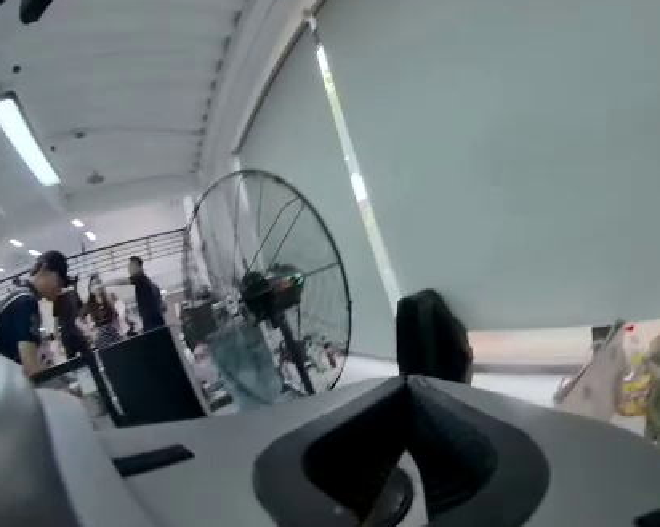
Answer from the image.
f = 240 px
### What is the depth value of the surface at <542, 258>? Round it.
54 cm

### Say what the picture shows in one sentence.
A tilted view past a dark gripper shows a large caged fan beside pale window blinds, with several people standing in the background on the left and a bottle with yellow contents at the right edge.

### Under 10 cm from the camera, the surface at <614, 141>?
Nope

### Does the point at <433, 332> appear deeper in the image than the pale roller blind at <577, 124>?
Yep

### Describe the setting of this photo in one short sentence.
It is a large indoor room with a white ceiling, bright strip lights and pale blinds along one side.

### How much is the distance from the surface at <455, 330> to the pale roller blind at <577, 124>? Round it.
75 cm

